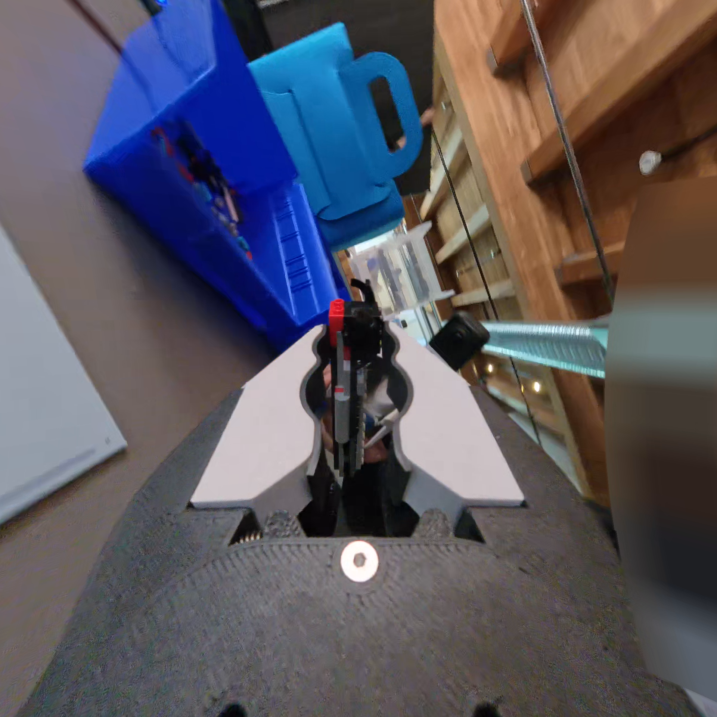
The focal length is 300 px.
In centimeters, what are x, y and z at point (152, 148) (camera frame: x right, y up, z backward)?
(-11.6, 11.9, -17.0)

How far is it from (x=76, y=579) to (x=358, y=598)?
124 mm

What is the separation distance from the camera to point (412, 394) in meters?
0.091

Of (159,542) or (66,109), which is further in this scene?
(66,109)

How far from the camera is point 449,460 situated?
71mm

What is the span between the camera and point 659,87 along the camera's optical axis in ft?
7.154

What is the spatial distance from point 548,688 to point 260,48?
259.7cm

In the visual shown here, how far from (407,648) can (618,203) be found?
156.16 inches

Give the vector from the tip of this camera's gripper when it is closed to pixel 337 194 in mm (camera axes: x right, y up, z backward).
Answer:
(-38, 281, -394)

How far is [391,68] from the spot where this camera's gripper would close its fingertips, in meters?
0.568

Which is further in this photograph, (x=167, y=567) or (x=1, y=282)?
(x=1, y=282)

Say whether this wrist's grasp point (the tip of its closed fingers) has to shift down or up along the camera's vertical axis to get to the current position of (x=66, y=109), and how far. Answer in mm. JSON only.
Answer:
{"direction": "up", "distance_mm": 142}

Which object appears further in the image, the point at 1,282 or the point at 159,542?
the point at 1,282

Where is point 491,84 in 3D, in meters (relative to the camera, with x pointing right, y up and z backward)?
(1.520, 3.131, -3.434)

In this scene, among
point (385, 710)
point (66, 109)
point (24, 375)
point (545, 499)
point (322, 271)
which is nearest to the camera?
point (385, 710)

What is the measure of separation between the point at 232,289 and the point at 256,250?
0.162 metres

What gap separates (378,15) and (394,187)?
2019 millimetres

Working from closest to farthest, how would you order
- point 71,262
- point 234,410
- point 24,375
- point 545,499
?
point 545,499, point 234,410, point 24,375, point 71,262

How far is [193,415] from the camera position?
7.76 inches

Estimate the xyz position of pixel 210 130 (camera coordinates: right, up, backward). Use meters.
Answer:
(-0.193, 0.297, -0.392)

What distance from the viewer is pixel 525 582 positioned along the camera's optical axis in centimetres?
4.8

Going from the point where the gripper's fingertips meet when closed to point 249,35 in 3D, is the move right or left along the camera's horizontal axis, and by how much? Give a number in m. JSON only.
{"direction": "left", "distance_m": 0.617}

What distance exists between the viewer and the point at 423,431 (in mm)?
79

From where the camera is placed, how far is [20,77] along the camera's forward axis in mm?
165

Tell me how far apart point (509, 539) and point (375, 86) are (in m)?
3.160

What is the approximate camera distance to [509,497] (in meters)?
0.064

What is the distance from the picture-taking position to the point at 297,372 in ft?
0.327
